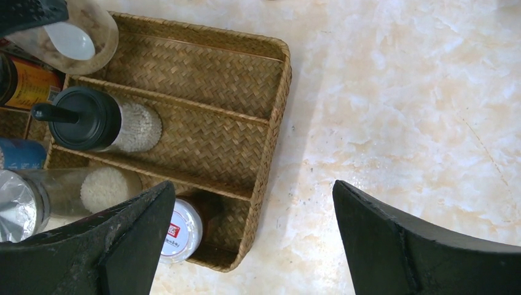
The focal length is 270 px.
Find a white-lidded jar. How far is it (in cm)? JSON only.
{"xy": [183, 239], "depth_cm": 24.9}
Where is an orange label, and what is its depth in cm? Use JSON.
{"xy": [39, 88], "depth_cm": 29.9}
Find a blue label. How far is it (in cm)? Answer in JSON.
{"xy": [24, 152], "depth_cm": 30.3}
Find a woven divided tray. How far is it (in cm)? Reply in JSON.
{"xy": [207, 74], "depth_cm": 35.0}
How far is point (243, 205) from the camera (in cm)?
34.1
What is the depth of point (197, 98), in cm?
35.1
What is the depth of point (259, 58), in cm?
34.2
